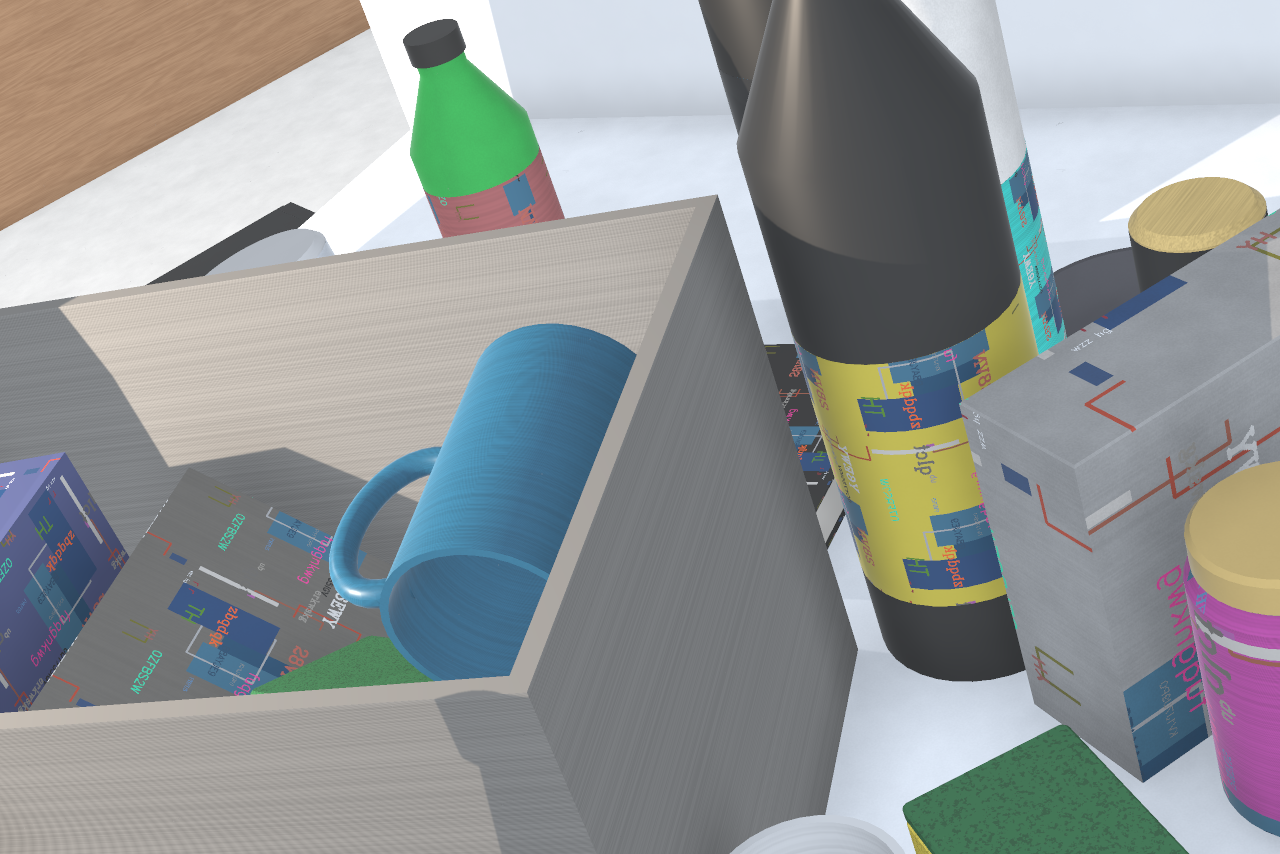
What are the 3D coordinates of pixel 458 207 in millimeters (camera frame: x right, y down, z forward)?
(-95, -115, 1039)

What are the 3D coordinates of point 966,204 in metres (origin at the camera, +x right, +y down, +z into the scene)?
(0.113, -0.077, 0.686)

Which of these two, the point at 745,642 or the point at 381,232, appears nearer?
the point at 745,642

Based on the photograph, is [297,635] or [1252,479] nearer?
[1252,479]

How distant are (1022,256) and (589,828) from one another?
0.370 meters

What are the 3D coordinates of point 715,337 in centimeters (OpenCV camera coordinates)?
(2.6, -3.1, 69.1)

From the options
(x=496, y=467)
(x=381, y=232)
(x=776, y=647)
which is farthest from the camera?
(x=381, y=232)

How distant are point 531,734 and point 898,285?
0.246 metres

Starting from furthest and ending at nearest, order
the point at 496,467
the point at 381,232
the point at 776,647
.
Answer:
the point at 381,232 > the point at 776,647 > the point at 496,467

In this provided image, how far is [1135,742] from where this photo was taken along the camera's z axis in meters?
0.708

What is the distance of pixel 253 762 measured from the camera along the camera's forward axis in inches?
21.65

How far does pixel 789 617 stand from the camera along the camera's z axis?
0.738 meters

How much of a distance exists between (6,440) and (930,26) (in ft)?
1.406

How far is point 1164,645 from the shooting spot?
2.286 feet

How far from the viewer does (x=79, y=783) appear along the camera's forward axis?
1.879 feet

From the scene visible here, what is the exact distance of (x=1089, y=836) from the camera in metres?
0.654

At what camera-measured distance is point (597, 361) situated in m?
0.689

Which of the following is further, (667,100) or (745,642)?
(667,100)

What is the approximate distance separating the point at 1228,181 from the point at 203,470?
438mm

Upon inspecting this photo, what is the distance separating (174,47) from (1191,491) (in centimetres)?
326.0

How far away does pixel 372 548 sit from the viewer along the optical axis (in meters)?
0.845

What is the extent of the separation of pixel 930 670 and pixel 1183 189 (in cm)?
21.7

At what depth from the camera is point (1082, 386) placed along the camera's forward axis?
0.678 meters
